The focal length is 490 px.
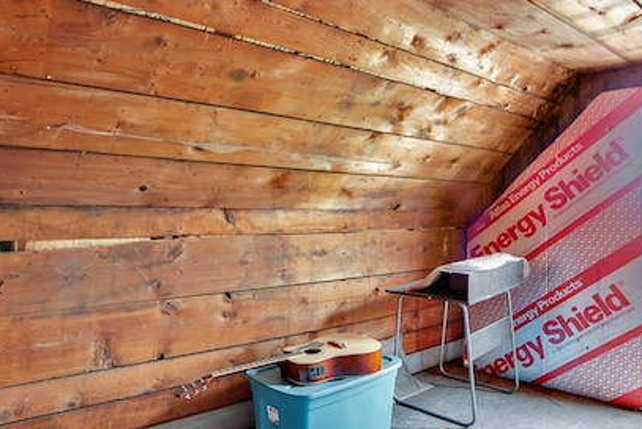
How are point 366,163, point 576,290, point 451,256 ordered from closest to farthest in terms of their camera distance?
point 366,163
point 576,290
point 451,256

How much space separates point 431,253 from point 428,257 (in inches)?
1.7

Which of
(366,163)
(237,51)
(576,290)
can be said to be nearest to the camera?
(237,51)

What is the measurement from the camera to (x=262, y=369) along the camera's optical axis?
2.06 meters

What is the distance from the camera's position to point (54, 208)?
5.78 feet

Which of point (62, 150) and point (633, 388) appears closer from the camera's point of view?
point (62, 150)

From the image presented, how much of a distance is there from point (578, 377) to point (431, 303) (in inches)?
36.7

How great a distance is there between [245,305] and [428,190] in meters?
1.34

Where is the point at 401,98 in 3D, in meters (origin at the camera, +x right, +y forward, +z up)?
(0.35, 2.18, 0.51)

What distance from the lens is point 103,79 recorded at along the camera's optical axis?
4.85 ft

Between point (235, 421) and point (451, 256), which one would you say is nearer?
point (235, 421)

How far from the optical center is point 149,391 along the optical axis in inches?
79.5

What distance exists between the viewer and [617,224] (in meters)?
2.73

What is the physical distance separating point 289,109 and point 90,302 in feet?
3.58

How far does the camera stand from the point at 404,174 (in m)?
2.70

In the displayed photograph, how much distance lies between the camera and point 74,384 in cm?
183

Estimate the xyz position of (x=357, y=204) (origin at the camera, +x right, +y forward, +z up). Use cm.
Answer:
(20, 269, 5)

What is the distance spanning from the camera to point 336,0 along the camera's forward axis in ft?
5.35

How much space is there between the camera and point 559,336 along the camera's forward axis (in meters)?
2.94

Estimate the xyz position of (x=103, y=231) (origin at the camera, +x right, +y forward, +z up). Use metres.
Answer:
(-0.86, 1.88, -0.07)

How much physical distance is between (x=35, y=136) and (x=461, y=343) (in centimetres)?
297

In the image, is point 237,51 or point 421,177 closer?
point 237,51

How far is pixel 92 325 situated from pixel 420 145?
177 centimetres
